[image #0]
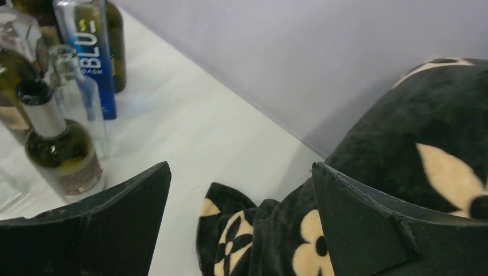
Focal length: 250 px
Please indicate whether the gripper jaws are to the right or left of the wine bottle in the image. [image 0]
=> right
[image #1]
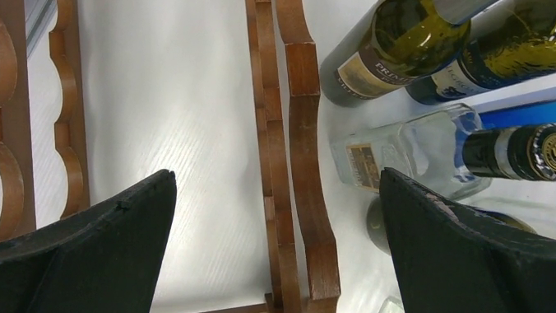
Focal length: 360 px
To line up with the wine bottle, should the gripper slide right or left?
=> right
